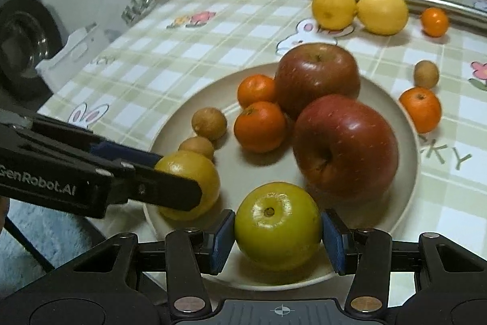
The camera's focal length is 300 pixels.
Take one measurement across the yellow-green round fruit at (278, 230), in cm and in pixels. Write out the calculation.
Physical span ≈ 4.1 cm
Endpoints: (278, 182), (278, 272)
Apparent span = 272 − 182 = 90 px
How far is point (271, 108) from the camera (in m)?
0.224
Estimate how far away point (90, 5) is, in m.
1.166
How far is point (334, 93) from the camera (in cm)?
20.8
